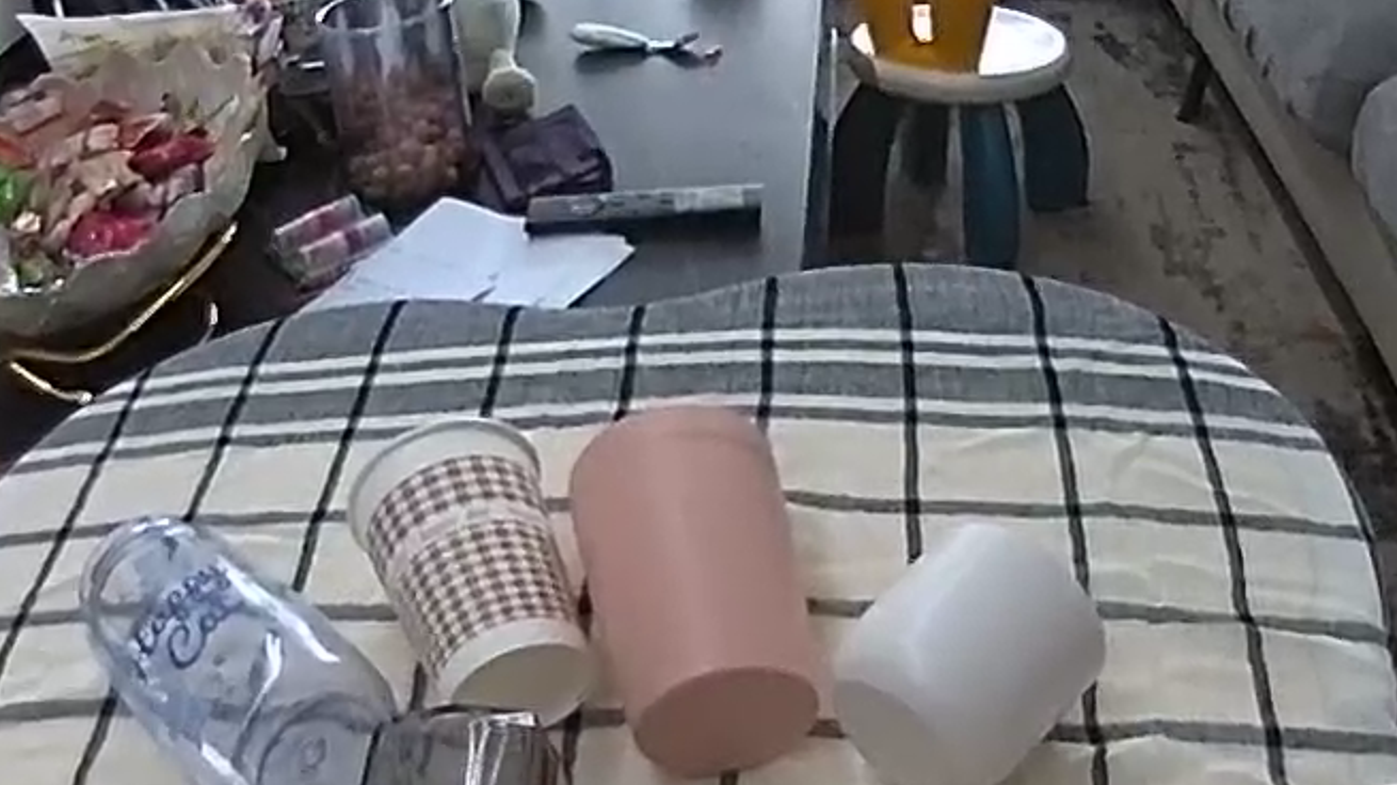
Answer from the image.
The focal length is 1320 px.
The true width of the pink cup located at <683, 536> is 2.5 inches.
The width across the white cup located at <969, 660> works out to 3.3 inches.
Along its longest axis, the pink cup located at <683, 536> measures 4.7 inches.
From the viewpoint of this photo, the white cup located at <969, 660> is 14.5 inches away.
